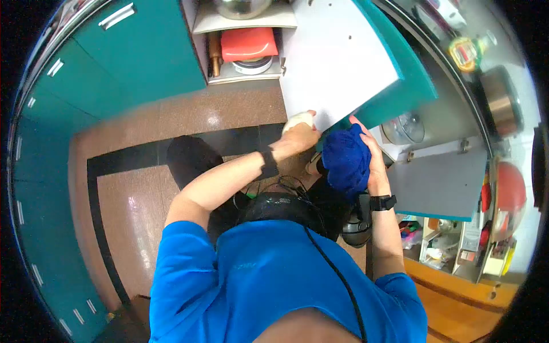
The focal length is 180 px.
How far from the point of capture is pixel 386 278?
218 millimetres

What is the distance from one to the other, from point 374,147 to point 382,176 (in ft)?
0.234

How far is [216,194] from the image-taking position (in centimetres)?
28.6

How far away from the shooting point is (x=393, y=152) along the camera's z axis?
100.7cm

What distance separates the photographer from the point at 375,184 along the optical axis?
36.2 centimetres

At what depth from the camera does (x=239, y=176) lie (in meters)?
0.306

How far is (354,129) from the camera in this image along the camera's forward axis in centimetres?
35.7

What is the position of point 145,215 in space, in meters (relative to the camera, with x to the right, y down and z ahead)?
(-0.816, 0.288, 0.829)

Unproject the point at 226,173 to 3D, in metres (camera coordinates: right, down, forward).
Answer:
(-0.088, 0.007, 0.291)

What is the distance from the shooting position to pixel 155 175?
842 millimetres

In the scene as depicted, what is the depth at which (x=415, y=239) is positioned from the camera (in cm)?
94.6

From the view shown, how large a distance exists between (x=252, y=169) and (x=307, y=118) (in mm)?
181

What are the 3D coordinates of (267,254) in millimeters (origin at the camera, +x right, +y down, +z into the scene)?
(-16, 126, 235)

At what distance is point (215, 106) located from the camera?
3.095 feet
